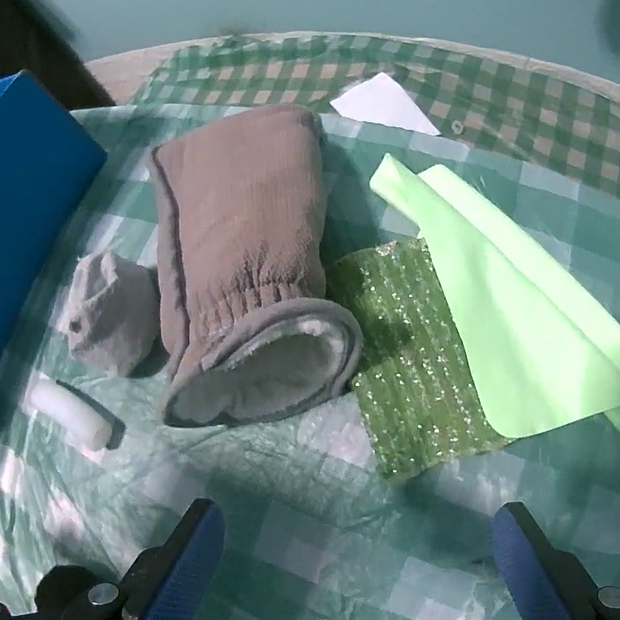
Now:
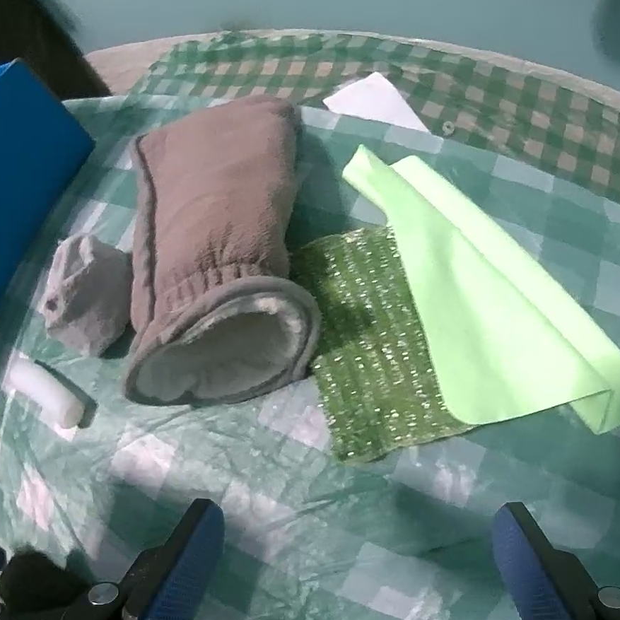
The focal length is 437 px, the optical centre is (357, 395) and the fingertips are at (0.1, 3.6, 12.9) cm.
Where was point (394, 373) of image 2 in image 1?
[435, 389]
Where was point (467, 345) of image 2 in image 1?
[506, 359]
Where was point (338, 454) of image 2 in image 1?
[381, 471]
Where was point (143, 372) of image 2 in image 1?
[181, 397]
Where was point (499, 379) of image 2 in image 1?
[537, 392]
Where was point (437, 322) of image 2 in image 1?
[475, 336]
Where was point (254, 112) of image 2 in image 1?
[275, 122]
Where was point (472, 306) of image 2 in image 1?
[509, 319]
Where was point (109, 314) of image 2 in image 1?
[137, 334]
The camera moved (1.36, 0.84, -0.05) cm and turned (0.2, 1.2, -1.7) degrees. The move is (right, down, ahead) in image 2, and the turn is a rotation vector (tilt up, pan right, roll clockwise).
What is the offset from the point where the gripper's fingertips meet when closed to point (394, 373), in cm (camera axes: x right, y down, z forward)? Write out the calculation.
In image 1: (435, 389)
Lens distortion: small
Corrected for the turn = (435, 389) rotated by (-0.2, -1.2, 1.7) degrees = (426, 393)
Shift in x = 426 − 394 = 32 px
Pixels from centre = 426 − 357 = 69 px
Depth = (focal length × move right − pixels from centre × move ahead) ÷ shift = (437 × 1.36 − 69 × (-0.05)) ÷ 32 = (594.32 − (-3.45)) ÷ 32 = 597.77 ÷ 32 = 18.7 cm
Right of the camera = (x − centre x) × depth ÷ focal length = (394 − 357) × 18.7 ÷ 437 = 1.6 cm
Down from the camera = (y − centre y) × depth ÷ focal length = (373 − 395) × 18.7 ÷ 437 = -0.9 cm
Offset = (right, down, depth) − fingertips = (1.6, -0.9, 18.7) − (0.1, 3.6, 12.9) = (1.5, -4.5, 5.8) cm
Would closing now pinch that exact spot? no
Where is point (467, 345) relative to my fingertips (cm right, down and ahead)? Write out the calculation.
In image 1: (506, 359)
Lens distortion: too large to triangulate
Depth by eye ≈ 18.5 cm
Right of the camera ≈ 4.8 cm
Down from the camera ≈ -2.2 cm
Offset = (right, down, depth) − fingertips = (4.8, -2.2, 18.5) − (0.1, 3.6, 12.9) = (4.7, -5.8, 5.6) cm
Would closing now pinch that exact spot? no
